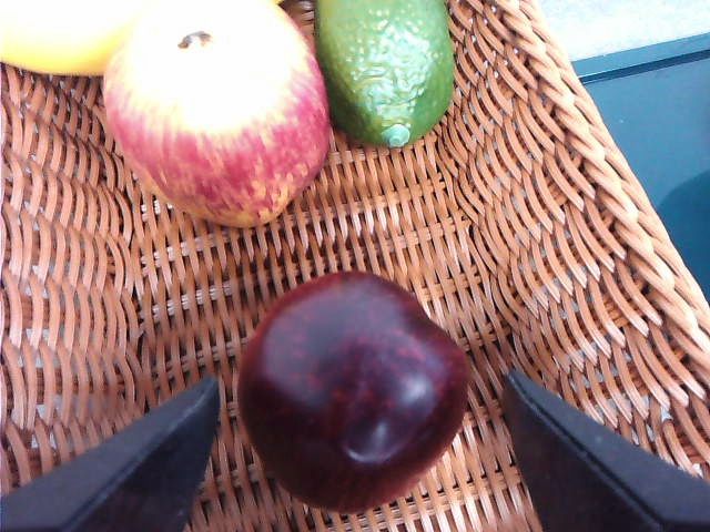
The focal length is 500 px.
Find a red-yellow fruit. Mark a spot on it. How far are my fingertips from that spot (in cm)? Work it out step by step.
Where the fingertips would meet: pixel (367, 387), depth ~ 12.3 cm
Red-yellow fruit: pixel (216, 111), depth ~ 14.2 cm
Forward = object depth - fingertip depth = 14.2 - 12.3 = 1.9 cm
Right of the fingertips ~ -4.2 cm
Down from the fingertips ~ -7.3 cm
Straight-line distance = sqrt(forward**2 + right**2 + down**2) = sqrt(1.9**2 + (-4.2)**2 + (-7.3)**2) = 8.6 cm
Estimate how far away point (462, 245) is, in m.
0.199
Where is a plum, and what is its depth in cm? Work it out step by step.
Position in the image: (353, 390)
Opposite edges: (264, 316), (430, 466)
Size in pixels = sqrt((430 - 264)**2 + (466 - 316)**2) = 224 px
True size ~ 5.6 cm
Depth = focal length * true size / size in pixels = 500 * 5.6 / 224 = 12.5 cm
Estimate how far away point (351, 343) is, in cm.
11.9
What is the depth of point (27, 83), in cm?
17.7
